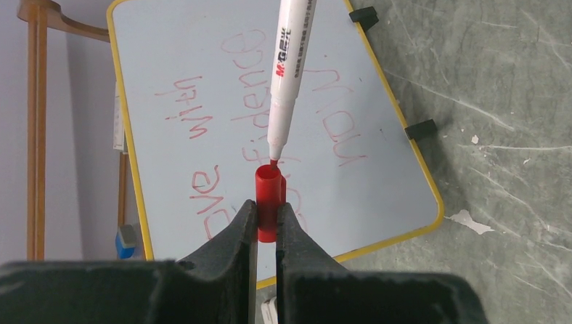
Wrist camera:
**Question:** Find the red marker cap and give the pixel. Not visible? Then just say "not visible".
**Answer:** [269, 199]

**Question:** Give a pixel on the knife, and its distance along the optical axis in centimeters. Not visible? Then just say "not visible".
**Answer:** not visible

**Question:** The white marker is less than 4.1cm from camera, true? Write 1 for yes and 0 for no. Not visible? Then just say "not visible".
**Answer:** 0

